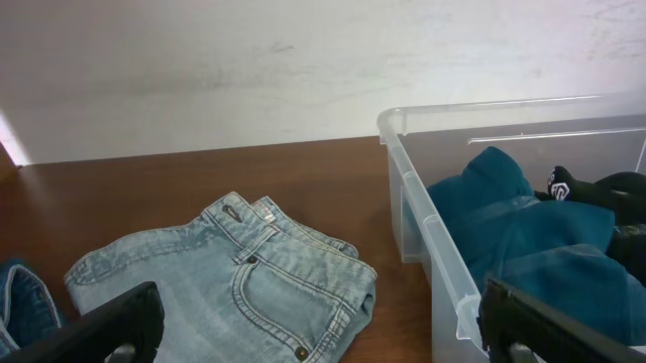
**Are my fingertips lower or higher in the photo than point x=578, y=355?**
Higher.

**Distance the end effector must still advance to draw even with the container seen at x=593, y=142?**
27 centimeters.

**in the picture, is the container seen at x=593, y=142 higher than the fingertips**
Yes.

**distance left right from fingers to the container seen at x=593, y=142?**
Right by 30 centimeters.

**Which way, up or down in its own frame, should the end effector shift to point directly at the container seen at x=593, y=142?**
Down.

